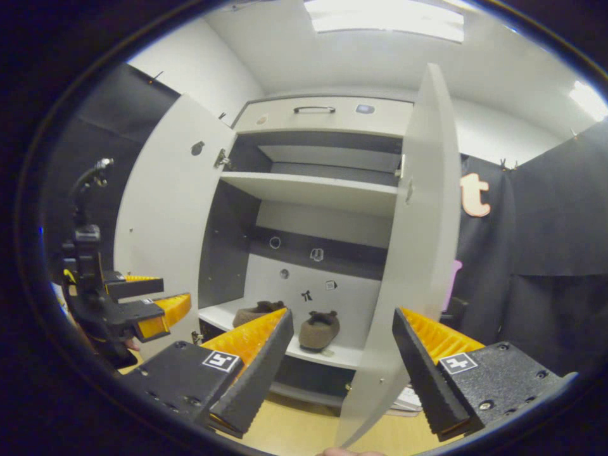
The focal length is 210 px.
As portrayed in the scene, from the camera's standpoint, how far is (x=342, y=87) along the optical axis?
1650 mm

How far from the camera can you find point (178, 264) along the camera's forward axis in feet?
1.419

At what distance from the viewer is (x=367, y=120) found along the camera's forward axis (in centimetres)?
42.3

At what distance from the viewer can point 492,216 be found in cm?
63.7

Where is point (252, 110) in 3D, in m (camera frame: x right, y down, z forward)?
(-0.197, -0.443, 0.561)

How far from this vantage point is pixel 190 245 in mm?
472

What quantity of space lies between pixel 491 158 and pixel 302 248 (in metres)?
1.110

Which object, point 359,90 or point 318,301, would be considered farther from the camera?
point 359,90

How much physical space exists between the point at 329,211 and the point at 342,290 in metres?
0.306

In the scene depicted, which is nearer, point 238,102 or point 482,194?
point 482,194

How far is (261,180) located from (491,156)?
115.3 cm

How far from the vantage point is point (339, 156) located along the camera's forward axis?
0.597 m

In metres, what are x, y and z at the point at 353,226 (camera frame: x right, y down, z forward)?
(0.164, -0.006, 0.656)

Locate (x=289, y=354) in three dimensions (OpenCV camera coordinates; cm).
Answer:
(-5.3, 33.9, 39.8)

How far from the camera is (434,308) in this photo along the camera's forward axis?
114 millimetres

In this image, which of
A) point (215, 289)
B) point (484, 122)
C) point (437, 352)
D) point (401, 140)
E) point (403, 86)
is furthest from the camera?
point (403, 86)

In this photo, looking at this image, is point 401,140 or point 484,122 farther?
point 484,122

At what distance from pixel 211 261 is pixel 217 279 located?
8.0 centimetres

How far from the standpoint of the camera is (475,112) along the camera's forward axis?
1.074 meters

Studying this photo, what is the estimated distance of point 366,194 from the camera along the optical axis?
42.8cm

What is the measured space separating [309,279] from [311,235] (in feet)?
0.569

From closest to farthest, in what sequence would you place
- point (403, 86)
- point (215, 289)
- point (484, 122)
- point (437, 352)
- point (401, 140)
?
point (437, 352)
point (401, 140)
point (215, 289)
point (484, 122)
point (403, 86)

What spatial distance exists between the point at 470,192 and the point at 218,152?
3.453 ft
